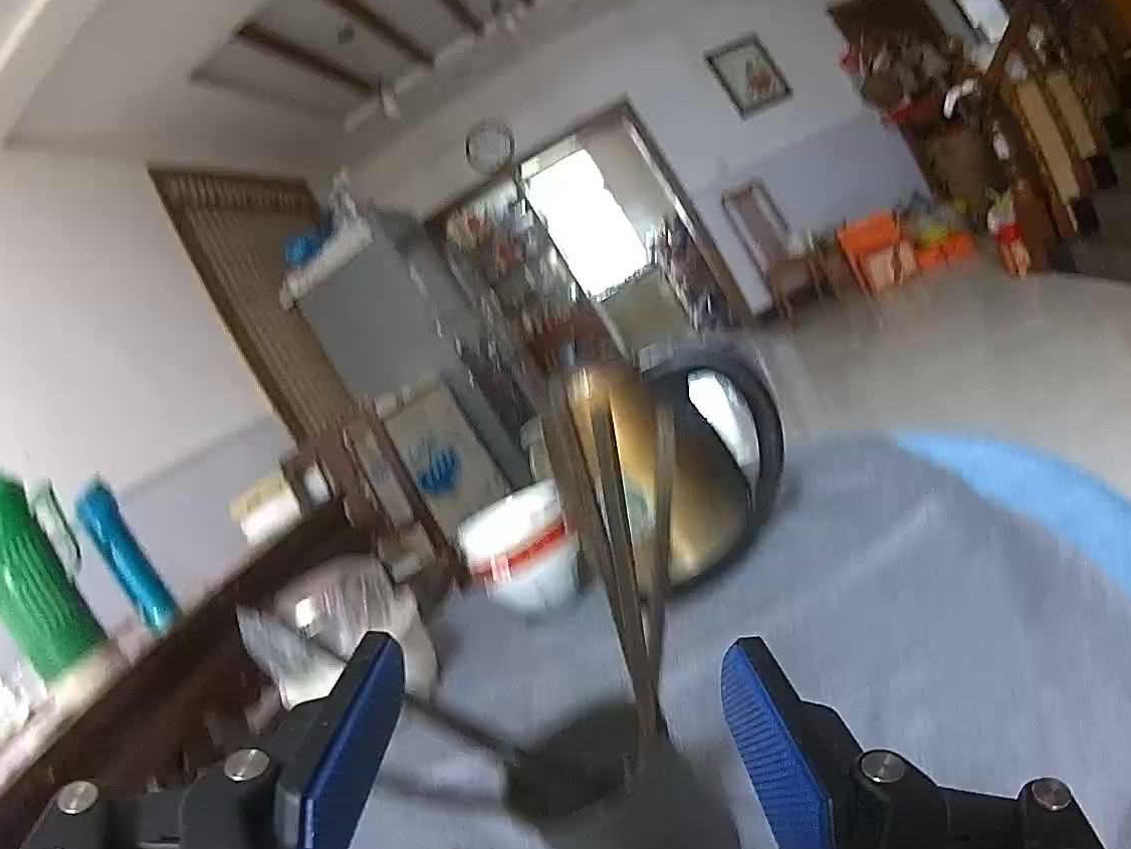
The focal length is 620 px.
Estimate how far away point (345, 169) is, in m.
4.273
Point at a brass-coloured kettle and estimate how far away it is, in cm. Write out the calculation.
Pixel: (720, 507)
Opposite edges: (657, 363), (726, 564)
Apparent span = √((726 - 657)² + (564 - 363)²) = 213 px
Real span ≈ 17.8 cm
Distance from the camera = focal length · real span / apparent span = 620 · 17.8 / 213 = 51.8 cm
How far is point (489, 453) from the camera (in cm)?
298.2
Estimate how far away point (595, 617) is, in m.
0.581
